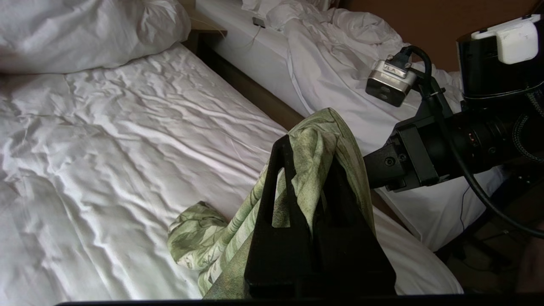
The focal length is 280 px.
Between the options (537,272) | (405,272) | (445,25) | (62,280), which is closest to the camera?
(62,280)

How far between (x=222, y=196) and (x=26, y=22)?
2.156 ft

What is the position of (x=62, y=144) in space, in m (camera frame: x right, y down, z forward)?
(-0.424, -0.026, 0.551)

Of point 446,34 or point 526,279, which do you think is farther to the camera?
point 446,34

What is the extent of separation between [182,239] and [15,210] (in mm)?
266

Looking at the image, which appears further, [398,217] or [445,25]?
[445,25]

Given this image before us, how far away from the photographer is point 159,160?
1.948 ft

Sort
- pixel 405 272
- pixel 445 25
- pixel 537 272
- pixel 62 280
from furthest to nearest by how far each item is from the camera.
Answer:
pixel 445 25
pixel 537 272
pixel 405 272
pixel 62 280

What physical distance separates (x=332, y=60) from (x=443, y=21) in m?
0.835

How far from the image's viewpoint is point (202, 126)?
0.726 metres

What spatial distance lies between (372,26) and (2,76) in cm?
171.9

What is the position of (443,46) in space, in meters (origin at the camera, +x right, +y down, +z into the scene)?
(1.039, -0.673, 1.642)

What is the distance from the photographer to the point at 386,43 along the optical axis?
5.292ft

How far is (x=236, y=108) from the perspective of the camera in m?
0.844

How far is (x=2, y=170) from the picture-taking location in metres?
0.479

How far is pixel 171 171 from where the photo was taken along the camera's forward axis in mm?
578

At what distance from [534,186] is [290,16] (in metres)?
1.383

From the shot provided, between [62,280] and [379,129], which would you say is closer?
[62,280]

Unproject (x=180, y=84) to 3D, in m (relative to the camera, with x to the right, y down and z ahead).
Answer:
(-0.285, -0.229, 0.854)

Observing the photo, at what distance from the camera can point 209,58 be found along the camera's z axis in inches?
75.76

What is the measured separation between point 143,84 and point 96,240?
51.5 centimetres

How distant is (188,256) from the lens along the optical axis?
419 millimetres

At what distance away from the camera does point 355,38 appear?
1670 millimetres
